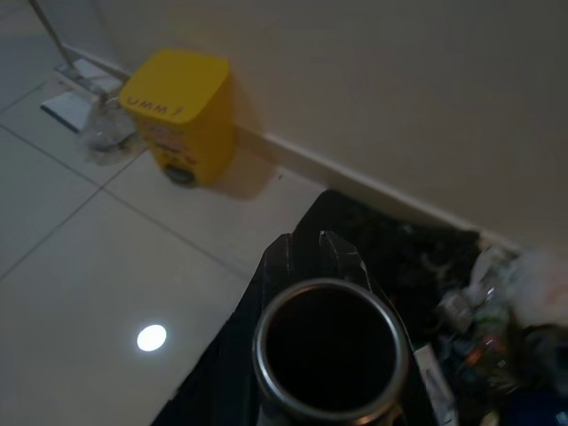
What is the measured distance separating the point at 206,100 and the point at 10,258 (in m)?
0.639

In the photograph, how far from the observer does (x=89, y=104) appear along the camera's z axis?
1096 mm

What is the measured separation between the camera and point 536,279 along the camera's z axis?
25.92 inches

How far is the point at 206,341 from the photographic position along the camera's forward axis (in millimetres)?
755

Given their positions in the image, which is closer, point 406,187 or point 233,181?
point 406,187

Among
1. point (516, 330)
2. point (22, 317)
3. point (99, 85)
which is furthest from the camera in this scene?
point (99, 85)

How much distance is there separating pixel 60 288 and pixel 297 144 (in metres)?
0.669

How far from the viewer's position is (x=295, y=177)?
3.121ft

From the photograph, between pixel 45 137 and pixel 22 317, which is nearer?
pixel 22 317

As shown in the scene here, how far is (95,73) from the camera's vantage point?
3.618ft

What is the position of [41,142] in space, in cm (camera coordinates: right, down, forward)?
(-74.2, -22.3, 106.6)

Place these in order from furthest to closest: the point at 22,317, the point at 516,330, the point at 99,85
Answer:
the point at 99,85
the point at 22,317
the point at 516,330

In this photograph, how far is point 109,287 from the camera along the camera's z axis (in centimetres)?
83.3

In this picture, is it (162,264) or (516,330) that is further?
(162,264)

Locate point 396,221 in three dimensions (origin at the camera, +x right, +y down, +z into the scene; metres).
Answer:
(0.264, 0.014, 0.843)

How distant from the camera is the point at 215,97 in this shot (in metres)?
0.797

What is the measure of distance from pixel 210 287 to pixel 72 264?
1.181 ft

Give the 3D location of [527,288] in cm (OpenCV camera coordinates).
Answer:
(45.6, 13.8, 66.1)

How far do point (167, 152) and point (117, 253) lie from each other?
27.9 centimetres

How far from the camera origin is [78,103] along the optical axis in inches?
43.91

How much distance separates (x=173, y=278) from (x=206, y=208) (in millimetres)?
197

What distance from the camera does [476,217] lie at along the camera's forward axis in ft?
2.412

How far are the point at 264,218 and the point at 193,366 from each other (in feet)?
1.212
